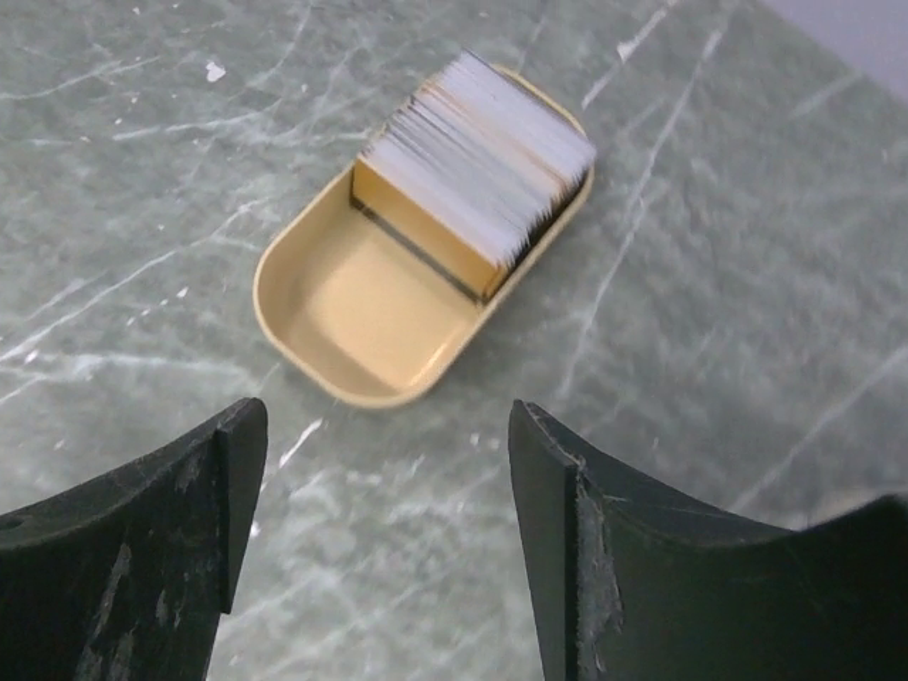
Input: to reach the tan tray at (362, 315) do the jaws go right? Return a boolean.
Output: false
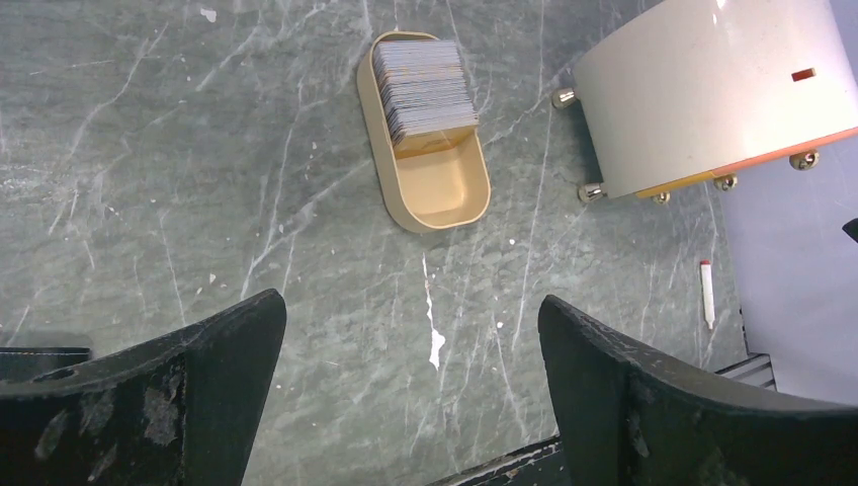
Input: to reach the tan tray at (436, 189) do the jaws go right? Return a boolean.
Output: true
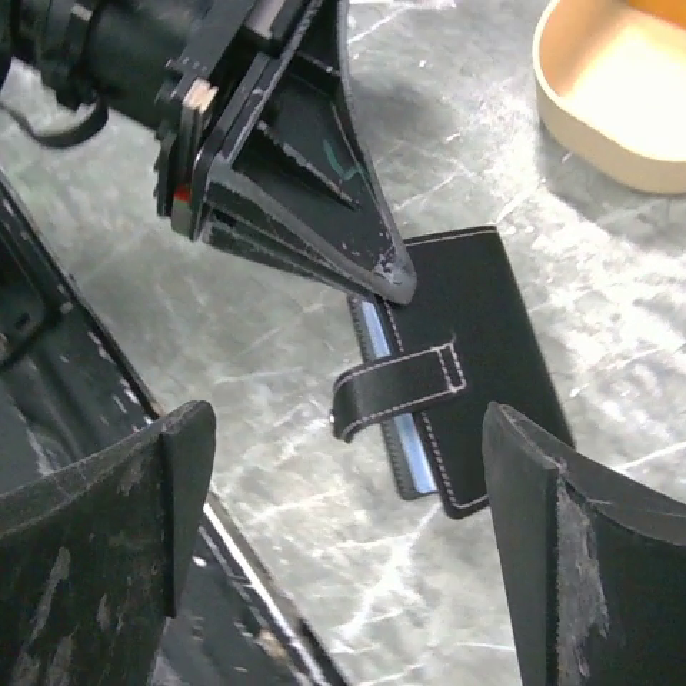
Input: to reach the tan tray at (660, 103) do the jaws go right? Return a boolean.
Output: true
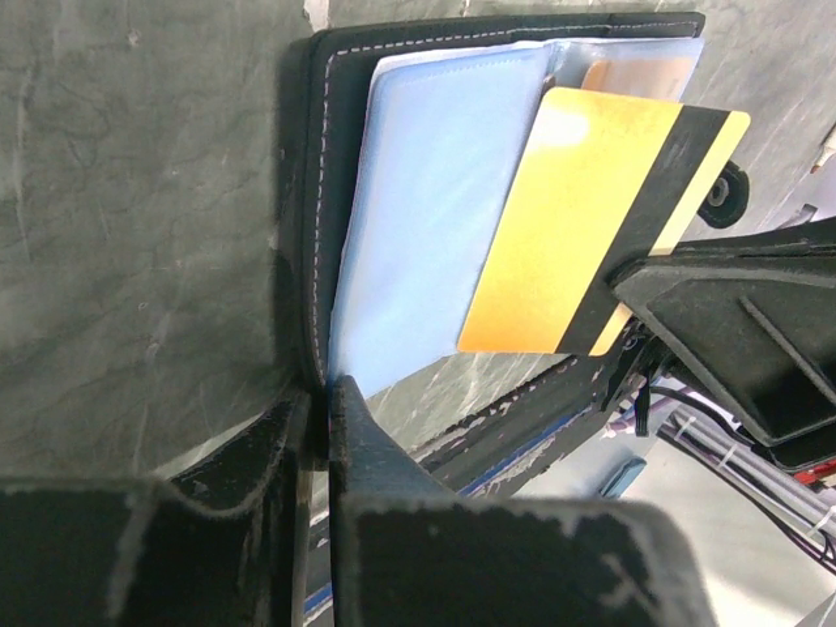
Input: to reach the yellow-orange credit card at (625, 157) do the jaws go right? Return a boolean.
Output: true
